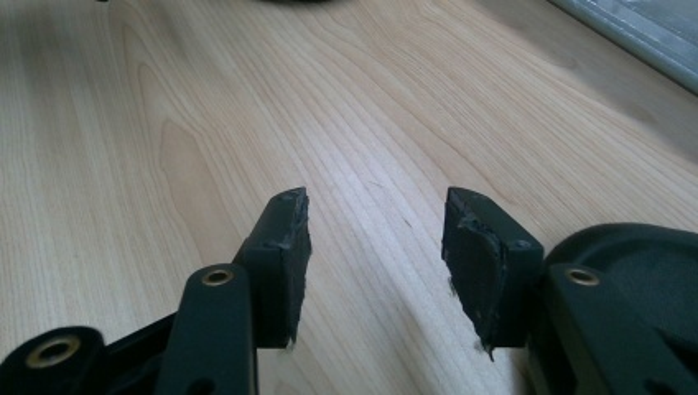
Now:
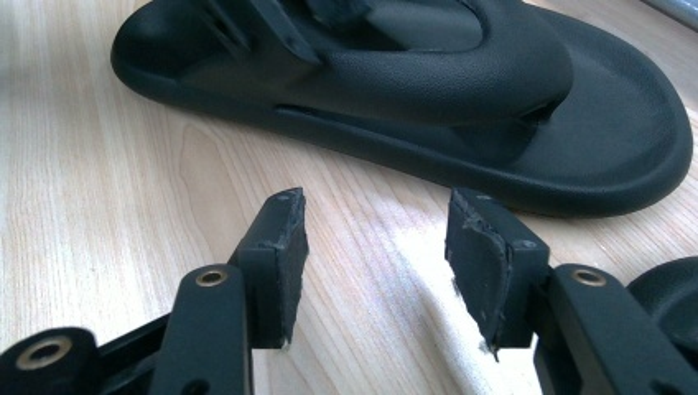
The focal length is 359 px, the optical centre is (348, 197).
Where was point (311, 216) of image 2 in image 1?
hidden
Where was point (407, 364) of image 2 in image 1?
[372, 326]
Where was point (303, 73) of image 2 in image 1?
moved
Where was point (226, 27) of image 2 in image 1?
moved
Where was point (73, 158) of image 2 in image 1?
[51, 152]
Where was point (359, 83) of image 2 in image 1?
moved
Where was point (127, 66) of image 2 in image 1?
moved
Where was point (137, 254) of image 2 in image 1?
[120, 240]
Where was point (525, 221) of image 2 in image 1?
hidden
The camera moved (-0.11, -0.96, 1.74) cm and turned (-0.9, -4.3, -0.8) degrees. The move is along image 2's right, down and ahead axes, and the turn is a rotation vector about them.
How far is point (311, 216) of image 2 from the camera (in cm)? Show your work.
Match in image 1: hidden, so can't triangulate
Estimated depth ≈ 16.2 cm
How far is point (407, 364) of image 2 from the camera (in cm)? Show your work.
Match in image 1: (372, 326)
Lens distortion: small
Corrected for the turn = (372, 326) rotated by (0.9, 4.3, 0.8) degrees = (397, 321)
Parallax in y = 321 − 364 = -43 px
Pixels from centre = 321 − 197 = 124 px
Depth = (focal length × move down − pixels from centre × move ahead) ÷ parallax = (359 × (-0.96) − 124 × 1.74) ÷ (-43) = (-344.64 − 215.76) ÷ (-43) = -560.4 ÷ (-43) = 13.0 cm
